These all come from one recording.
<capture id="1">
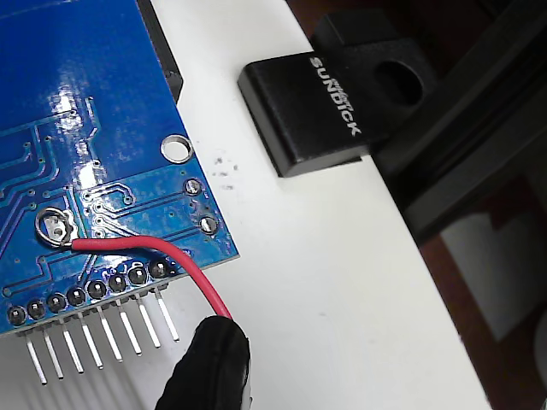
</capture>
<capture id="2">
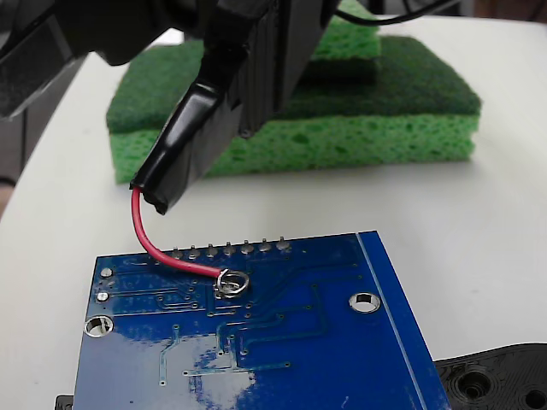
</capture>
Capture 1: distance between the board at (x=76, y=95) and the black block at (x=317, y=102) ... 0.121 m
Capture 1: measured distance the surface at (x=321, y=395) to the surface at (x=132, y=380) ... 0.068 m
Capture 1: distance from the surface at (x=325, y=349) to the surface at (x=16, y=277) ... 0.126 m
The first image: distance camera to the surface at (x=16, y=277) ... 0.117 m
